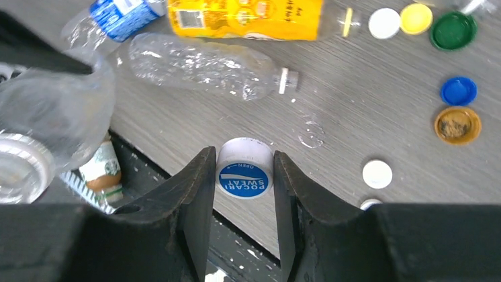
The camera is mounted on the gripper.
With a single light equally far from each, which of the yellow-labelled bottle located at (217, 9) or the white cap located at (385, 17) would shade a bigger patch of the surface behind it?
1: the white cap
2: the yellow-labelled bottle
2: the yellow-labelled bottle
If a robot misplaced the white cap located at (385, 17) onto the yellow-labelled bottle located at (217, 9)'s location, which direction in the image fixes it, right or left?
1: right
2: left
1: right
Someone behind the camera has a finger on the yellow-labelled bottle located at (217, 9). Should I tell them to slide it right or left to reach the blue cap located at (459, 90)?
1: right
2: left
1: right
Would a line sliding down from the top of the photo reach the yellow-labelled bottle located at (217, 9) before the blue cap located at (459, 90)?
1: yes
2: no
1: yes
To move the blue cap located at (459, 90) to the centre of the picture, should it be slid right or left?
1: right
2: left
2: left
